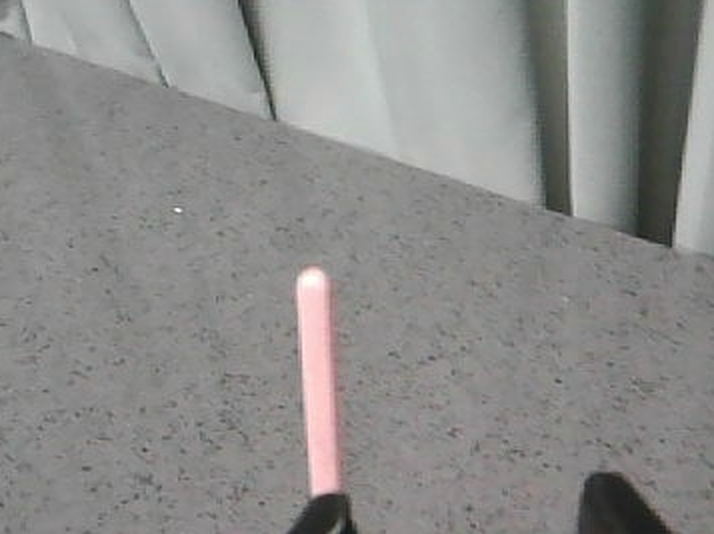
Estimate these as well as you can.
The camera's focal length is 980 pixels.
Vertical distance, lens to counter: 13.3 inches
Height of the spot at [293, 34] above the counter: 2.4 inches
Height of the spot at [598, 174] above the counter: 1.0 inches
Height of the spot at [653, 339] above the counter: 0.0 inches
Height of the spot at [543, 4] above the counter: 4.3 inches
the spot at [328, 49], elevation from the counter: 2.4 inches
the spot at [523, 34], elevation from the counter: 3.8 inches
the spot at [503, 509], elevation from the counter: 0.0 inches
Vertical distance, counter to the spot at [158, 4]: 2.8 inches
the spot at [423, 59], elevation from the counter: 3.1 inches
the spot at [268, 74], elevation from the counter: 1.1 inches
